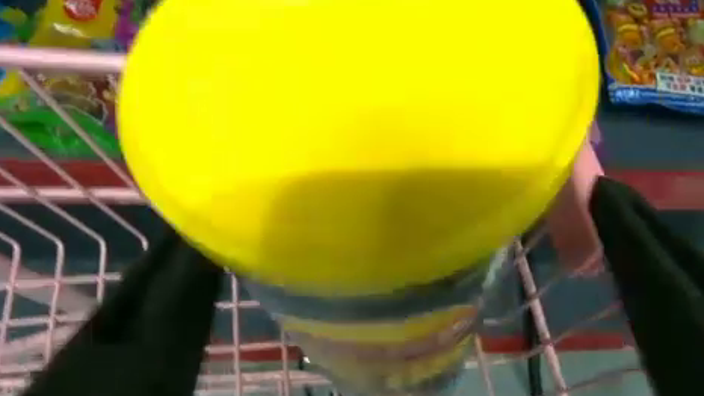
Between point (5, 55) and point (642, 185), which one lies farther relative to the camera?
point (642, 185)

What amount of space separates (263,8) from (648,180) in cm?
45.5

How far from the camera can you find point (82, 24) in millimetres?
455

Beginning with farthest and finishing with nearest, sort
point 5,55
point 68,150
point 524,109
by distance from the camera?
1. point 68,150
2. point 5,55
3. point 524,109

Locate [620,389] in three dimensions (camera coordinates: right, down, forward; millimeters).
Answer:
(486, 346, 842)

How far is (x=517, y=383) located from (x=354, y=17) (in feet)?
2.746

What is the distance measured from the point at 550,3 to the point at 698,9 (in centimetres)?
56.4

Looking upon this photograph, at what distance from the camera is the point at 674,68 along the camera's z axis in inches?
17.58

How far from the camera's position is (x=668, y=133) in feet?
1.447

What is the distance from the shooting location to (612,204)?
0.106 m

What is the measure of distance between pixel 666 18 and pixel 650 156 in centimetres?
15.8

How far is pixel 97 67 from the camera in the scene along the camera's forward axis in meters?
0.176

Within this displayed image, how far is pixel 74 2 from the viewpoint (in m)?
0.460

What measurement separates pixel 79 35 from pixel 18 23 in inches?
2.59

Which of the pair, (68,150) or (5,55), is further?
(68,150)

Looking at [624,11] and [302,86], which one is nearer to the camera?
[302,86]

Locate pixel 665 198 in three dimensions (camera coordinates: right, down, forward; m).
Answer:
(0.297, 0.001, 0.444)

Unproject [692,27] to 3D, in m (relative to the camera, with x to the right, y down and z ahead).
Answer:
(0.344, -0.172, 0.476)

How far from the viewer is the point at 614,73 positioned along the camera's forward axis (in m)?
0.444

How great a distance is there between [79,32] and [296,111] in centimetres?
47.0

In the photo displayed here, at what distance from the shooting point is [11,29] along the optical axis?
46.2cm

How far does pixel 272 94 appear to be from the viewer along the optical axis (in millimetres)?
68

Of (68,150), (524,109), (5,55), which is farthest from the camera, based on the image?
(68,150)
